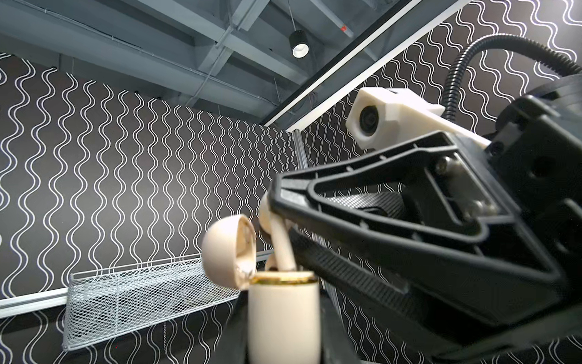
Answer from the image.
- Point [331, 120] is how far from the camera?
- 105 centimeters
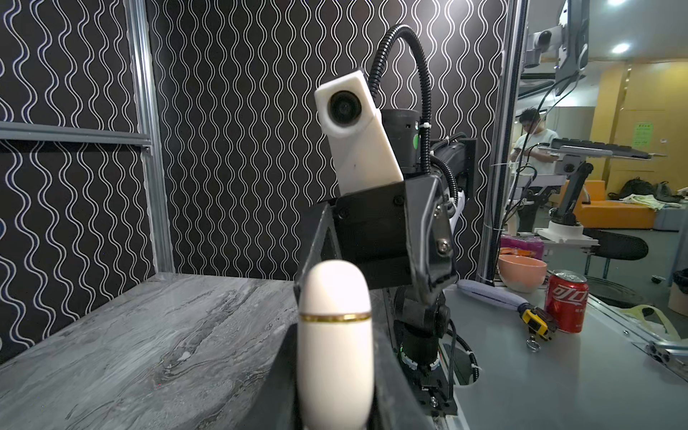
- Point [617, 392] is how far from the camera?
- 40 centimeters
